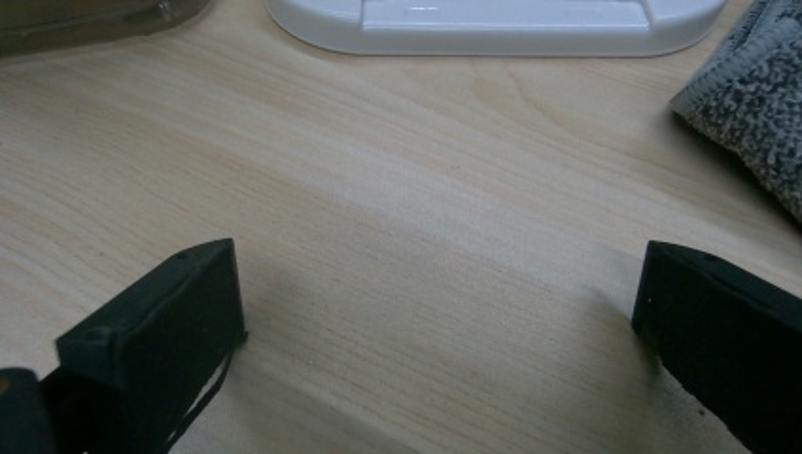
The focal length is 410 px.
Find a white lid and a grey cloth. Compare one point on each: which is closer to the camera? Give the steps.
White lid: at (413, 27), depth: about 13.2 cm
Grey cloth: at (738, 101), depth: about 9.9 cm
Compare the depths: 9.9 < 13.2
Answer: grey cloth
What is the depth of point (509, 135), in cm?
12.4
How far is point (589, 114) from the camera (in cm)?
12.8
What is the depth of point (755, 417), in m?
0.06
